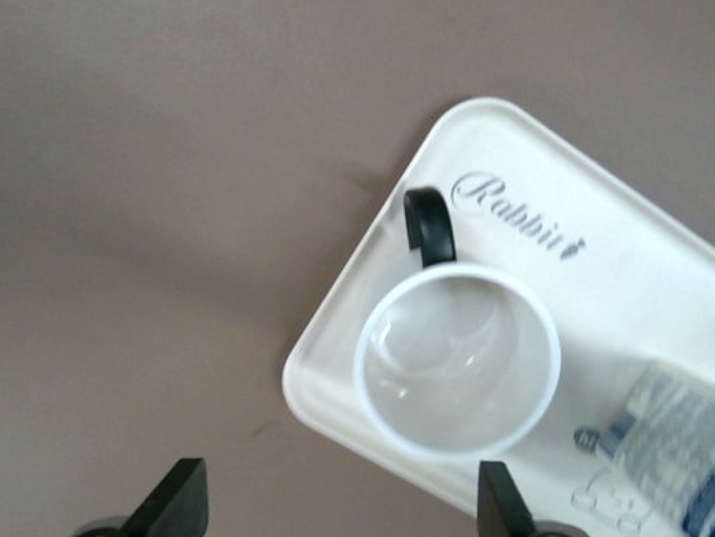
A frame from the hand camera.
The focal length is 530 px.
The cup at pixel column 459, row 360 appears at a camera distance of 32.4 cm.
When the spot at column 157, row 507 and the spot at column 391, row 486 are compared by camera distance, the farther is the spot at column 391, row 486.
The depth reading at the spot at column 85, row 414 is 33.3 cm.
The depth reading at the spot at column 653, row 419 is 30.1 cm.
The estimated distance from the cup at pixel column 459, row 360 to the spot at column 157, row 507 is 22.9 cm.
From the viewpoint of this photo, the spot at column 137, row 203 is 30.9 cm away.
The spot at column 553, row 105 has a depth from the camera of 30.1 cm.
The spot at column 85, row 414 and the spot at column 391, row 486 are 20.1 cm apart.
